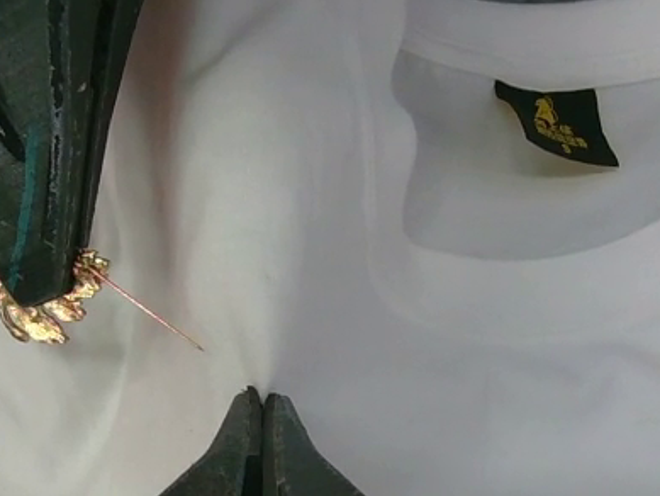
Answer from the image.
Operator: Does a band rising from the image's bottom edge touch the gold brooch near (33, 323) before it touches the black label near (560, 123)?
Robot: yes
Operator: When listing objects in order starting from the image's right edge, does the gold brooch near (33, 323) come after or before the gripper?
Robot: after
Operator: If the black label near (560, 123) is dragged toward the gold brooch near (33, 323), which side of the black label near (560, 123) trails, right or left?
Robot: right
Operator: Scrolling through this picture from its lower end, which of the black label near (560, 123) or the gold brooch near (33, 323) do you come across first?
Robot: the gold brooch
